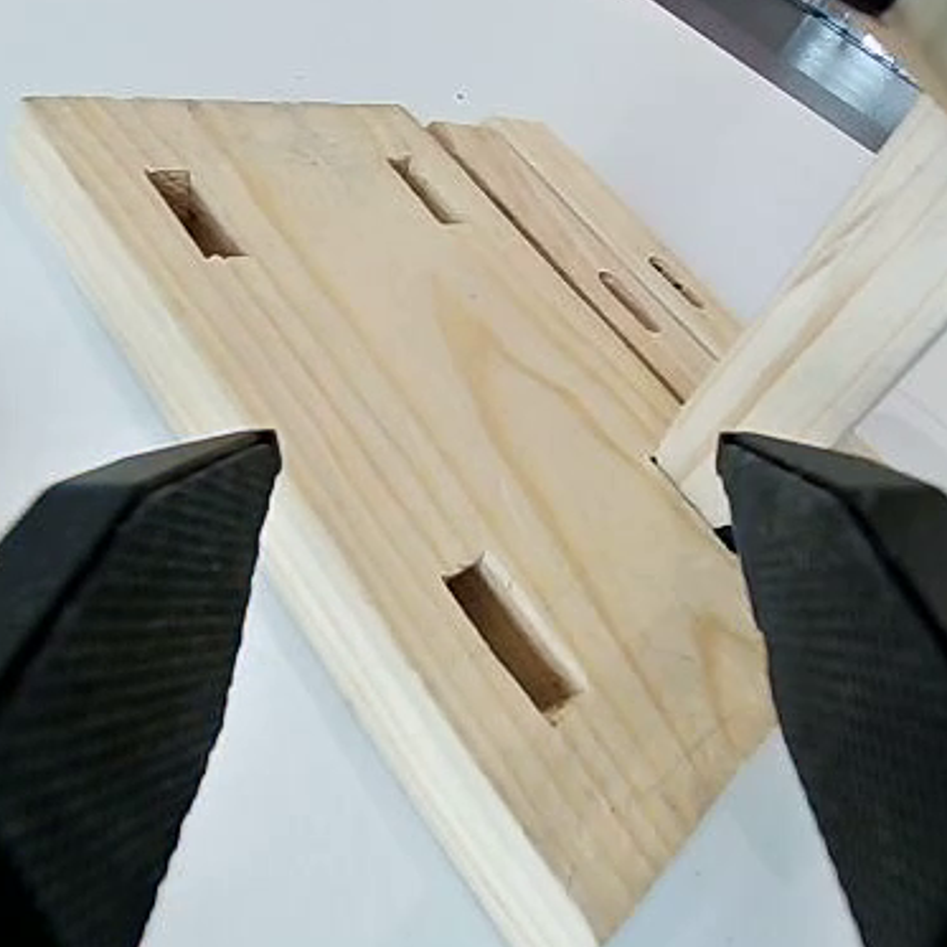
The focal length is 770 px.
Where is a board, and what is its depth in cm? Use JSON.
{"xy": [519, 608], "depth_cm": 16.9}
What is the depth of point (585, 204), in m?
0.315
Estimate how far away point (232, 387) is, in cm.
17.0
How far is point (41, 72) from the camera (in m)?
0.254
